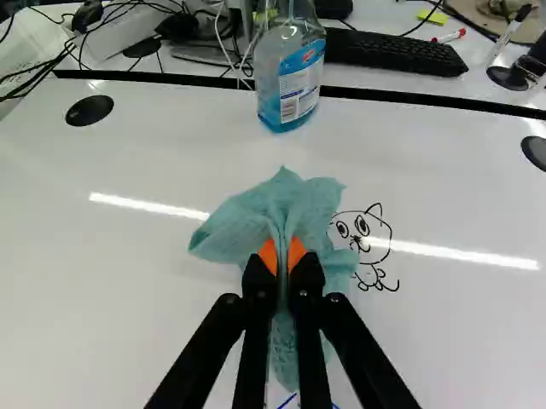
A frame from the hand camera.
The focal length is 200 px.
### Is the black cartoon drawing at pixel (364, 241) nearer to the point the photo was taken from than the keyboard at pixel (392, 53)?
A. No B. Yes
B.

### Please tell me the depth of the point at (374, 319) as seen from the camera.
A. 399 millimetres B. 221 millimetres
B.

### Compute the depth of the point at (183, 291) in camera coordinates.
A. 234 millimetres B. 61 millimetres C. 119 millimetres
A.

